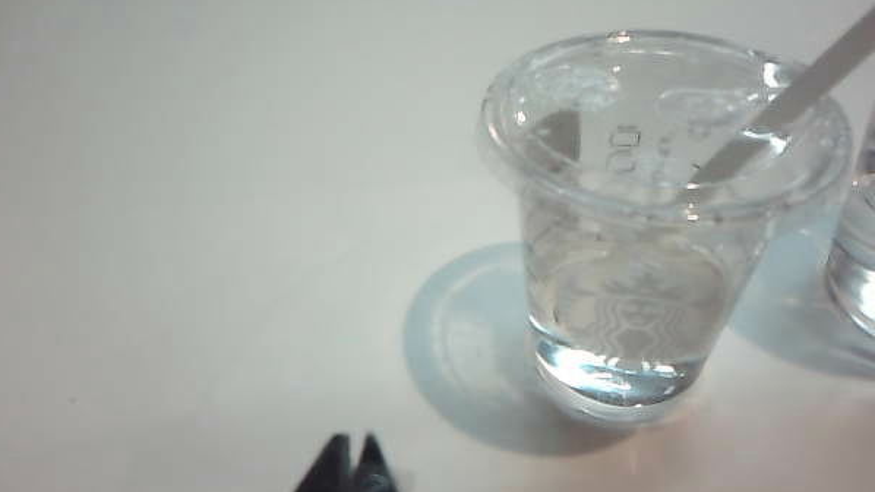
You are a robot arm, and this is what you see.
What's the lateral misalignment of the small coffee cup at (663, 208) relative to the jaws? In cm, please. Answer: right by 6.7
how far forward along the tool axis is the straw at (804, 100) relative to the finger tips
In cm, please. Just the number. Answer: 9.1
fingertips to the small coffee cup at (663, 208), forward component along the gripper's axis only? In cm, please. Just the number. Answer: 7.3
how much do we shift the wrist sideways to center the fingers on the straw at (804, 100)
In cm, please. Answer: right by 10.3
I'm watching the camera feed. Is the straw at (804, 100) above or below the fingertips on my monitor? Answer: above
